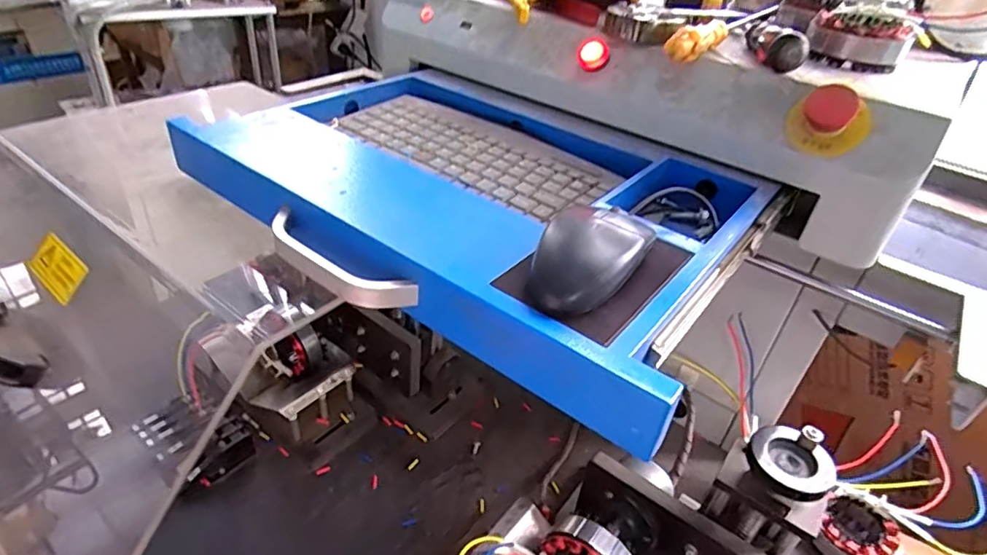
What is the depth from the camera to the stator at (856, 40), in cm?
53.6
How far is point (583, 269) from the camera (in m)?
0.323
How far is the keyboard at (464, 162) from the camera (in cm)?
53.9
